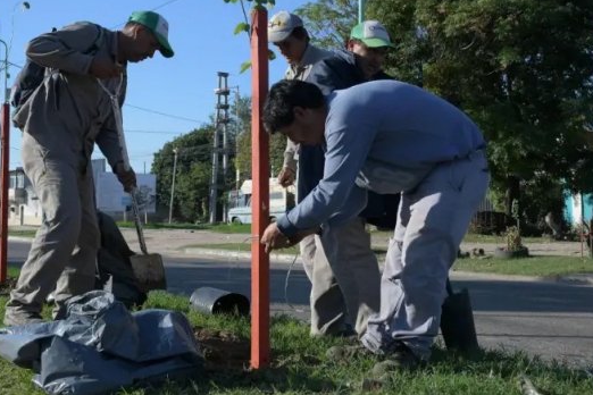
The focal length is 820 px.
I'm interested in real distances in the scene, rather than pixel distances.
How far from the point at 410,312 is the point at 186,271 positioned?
10.4m

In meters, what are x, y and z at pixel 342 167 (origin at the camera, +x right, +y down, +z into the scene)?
(0.20, -0.13, 3.51)

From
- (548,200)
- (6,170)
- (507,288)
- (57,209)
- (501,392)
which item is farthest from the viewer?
(548,200)

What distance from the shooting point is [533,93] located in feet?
73.5

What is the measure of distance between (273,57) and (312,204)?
62.8 inches

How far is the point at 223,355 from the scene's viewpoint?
4.21 m

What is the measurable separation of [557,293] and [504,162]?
12075mm

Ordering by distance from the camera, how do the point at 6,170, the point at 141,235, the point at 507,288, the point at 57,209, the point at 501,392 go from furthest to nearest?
the point at 507,288 → the point at 6,170 → the point at 141,235 → the point at 57,209 → the point at 501,392

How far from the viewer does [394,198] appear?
180 inches

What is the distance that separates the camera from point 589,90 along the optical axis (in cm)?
2163

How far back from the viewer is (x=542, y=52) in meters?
21.8

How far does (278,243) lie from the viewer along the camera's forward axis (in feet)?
11.8

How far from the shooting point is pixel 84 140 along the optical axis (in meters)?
5.04

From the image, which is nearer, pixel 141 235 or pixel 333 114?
pixel 333 114

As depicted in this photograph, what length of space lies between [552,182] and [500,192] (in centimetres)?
177

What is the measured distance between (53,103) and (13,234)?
36878 mm

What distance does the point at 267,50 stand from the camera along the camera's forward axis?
3955 mm

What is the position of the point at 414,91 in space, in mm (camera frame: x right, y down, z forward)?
(544, -491, 3777)

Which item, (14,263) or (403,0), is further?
(403,0)

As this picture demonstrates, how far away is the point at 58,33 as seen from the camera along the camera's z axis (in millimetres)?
4647

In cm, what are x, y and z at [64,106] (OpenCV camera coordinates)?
(-140, -55, 490)

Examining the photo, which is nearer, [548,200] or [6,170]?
[6,170]

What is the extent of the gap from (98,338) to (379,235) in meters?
23.7
